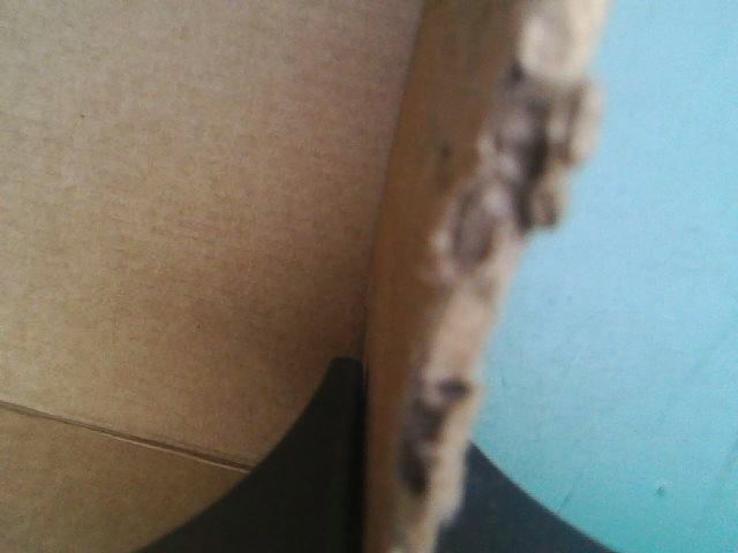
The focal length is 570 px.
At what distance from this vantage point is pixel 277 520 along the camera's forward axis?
65mm

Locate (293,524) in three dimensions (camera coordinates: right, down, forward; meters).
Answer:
(-0.008, 0.031, 0.064)

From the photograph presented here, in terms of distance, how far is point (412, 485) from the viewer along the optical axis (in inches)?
2.96

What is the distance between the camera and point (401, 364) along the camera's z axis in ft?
0.335

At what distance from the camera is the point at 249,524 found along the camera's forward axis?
0.209 ft

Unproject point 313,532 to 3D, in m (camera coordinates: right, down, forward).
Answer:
(-0.006, 0.031, 0.062)

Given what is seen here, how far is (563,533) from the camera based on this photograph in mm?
63

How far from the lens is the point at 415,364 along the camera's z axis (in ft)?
0.333

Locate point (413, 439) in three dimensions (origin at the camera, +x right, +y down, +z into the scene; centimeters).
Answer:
(0.7, 2.9, 8.7)

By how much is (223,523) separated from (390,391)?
4.4cm

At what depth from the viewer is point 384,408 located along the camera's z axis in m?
0.099

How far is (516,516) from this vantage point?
0.220 ft

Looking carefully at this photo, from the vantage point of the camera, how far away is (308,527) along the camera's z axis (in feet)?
0.208
